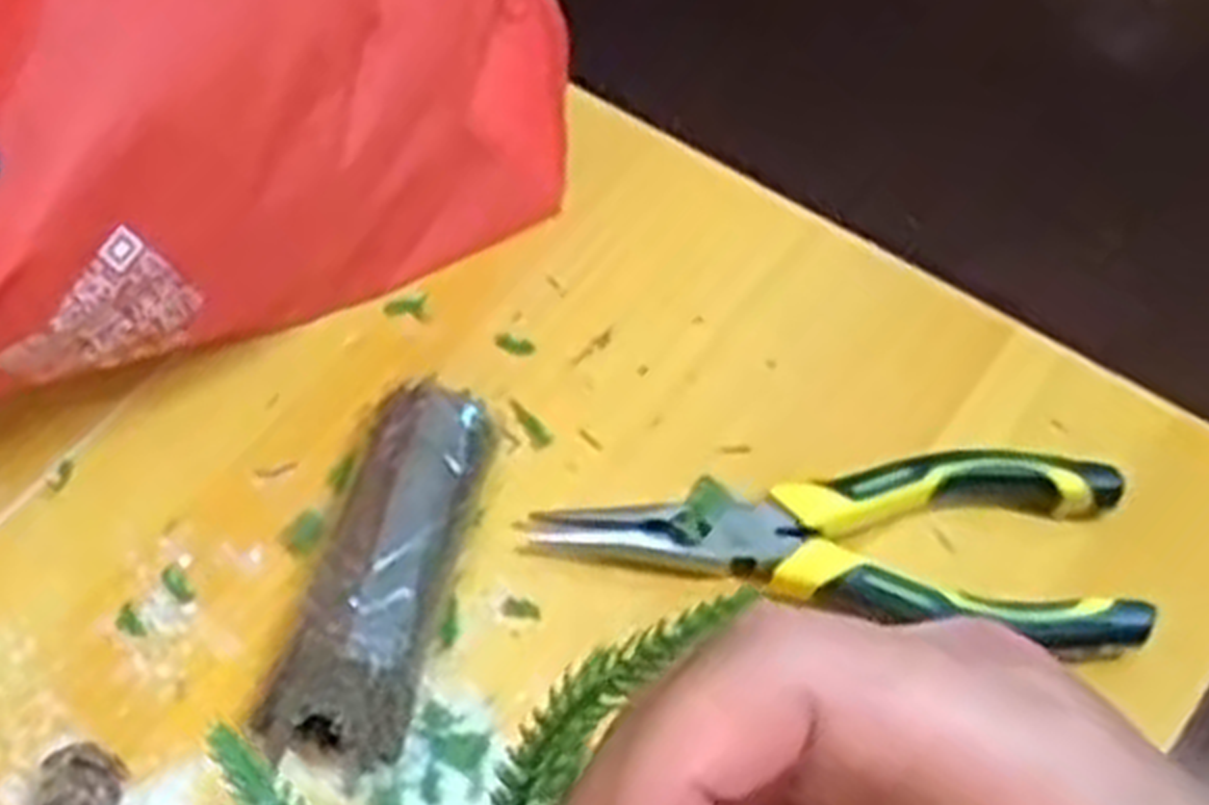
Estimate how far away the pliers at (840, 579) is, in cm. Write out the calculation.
Edges: (537, 512), (1151, 631)
Physical size across the view ≈ 17.2 cm
Size in the image = √((1151 − 537)² + (631 − 512)²) = 625 px
Focal length ≈ 1540 px
Depth = focal length × physical size / size in the image = 1540 × 17.2 / 625 = 42.4 cm
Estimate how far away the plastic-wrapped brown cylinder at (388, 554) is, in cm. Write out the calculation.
Edges: (465, 391), (312, 758)
Physical size across the view ≈ 10.9 cm
Size in the image = √((465 − 312)² + (758 − 391)²) = 398 px
Depth = focal length × physical size / size in the image = 1540 × 10.9 / 398 = 42.2 cm
